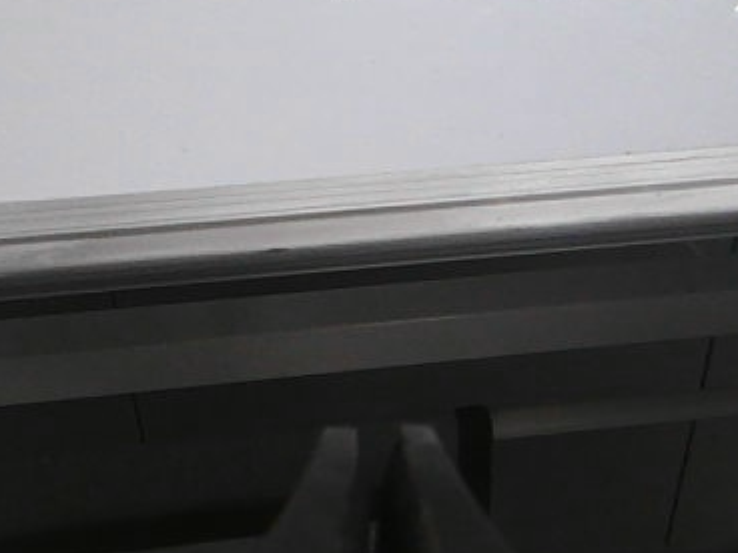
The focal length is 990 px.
the point at (x=448, y=427) vs the point at (x=494, y=135) farther = The point at (x=448, y=427).
distant one of the point at (x=77, y=137), the point at (x=305, y=505) = The point at (x=77, y=137).
the point at (x=534, y=159) depth value = 24 centimetres.
the point at (x=7, y=347) z-depth = 24 centimetres.
depth at the point at (x=223, y=359) = 26 centimetres.
